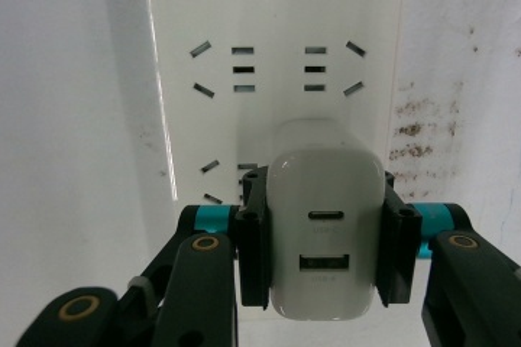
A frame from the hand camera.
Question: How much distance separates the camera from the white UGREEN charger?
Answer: 80 mm

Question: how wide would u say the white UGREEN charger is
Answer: 29 mm

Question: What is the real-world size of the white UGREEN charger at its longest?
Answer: 68 mm

